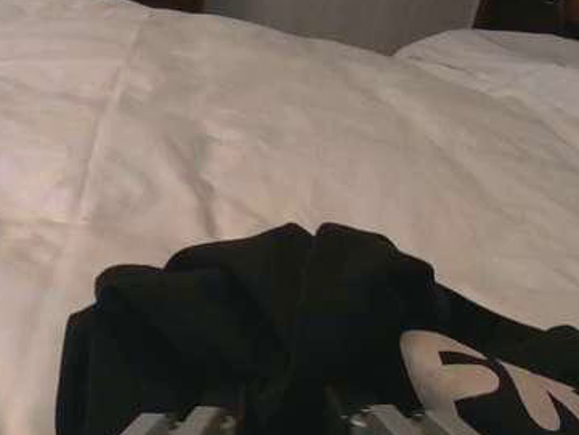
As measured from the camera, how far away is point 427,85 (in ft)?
3.555

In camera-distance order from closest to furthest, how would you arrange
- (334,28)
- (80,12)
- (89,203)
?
(89,203), (80,12), (334,28)

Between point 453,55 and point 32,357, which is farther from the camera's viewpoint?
point 453,55

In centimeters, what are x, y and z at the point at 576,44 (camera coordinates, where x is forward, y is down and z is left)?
(167.2, -43.6, -72.2)

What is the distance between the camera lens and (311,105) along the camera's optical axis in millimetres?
810

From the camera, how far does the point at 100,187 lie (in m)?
0.435

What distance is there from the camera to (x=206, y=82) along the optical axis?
31.87 inches

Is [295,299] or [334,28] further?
[334,28]

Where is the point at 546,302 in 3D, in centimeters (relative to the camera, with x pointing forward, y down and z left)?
(45.9, 6.1, -18.2)

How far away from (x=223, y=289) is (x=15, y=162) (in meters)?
0.284

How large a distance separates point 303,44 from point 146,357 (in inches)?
48.13

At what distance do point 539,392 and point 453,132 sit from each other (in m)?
0.623

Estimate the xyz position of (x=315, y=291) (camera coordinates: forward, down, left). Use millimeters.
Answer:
(224, 26, -9)

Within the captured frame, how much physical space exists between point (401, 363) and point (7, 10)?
1071mm

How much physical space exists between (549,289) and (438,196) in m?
0.153

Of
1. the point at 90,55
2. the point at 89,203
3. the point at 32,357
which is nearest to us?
the point at 32,357

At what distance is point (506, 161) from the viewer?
74.2 cm

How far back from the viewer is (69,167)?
45.1 centimetres

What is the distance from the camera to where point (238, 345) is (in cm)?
21.5

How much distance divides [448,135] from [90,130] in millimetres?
449

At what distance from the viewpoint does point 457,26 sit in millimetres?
3560

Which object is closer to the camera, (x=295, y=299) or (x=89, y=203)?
(x=295, y=299)

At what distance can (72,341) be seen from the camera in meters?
0.240
